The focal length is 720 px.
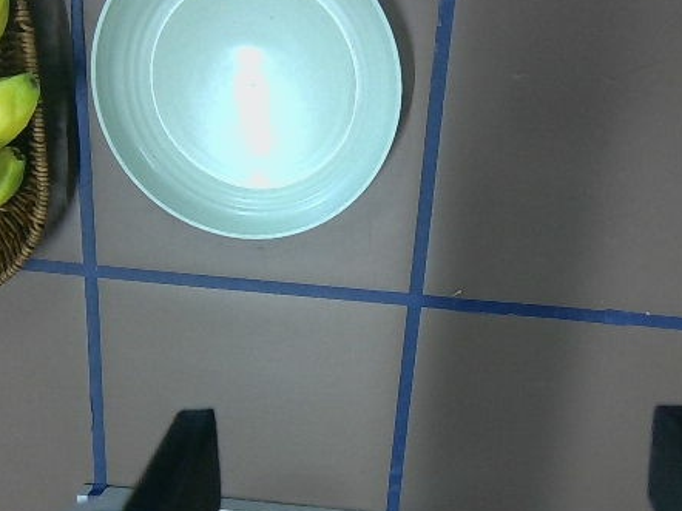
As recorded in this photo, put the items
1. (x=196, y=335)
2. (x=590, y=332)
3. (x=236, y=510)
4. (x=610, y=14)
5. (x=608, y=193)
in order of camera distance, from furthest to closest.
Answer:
(x=236, y=510)
(x=196, y=335)
(x=590, y=332)
(x=608, y=193)
(x=610, y=14)

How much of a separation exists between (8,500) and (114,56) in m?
0.382

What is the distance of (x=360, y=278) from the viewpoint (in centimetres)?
51.1

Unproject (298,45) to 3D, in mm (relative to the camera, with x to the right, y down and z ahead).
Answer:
(-27, -133, 457)

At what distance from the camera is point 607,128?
45.9cm

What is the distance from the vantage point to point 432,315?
51.5 cm

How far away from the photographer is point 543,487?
0.554m

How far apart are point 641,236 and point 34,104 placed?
39.6cm

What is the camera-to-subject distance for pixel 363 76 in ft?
1.489

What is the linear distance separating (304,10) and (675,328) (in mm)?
334

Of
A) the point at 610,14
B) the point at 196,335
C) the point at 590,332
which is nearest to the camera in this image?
the point at 610,14

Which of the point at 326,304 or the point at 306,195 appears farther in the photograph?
the point at 326,304

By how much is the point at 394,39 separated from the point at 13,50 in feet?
0.774

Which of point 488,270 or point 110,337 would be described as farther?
point 110,337

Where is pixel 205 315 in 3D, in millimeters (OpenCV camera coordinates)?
(-98, 44, 534)

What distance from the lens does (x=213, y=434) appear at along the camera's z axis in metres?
0.143

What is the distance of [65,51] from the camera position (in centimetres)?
48.0

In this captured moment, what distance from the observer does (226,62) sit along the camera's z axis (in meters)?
0.465

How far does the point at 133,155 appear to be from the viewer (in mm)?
475

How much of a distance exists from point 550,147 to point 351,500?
0.315 m

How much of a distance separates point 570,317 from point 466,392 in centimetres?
9.5

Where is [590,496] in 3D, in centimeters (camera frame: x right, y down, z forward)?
(19.4, 18.7, 55.3)

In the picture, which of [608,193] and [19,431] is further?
[19,431]
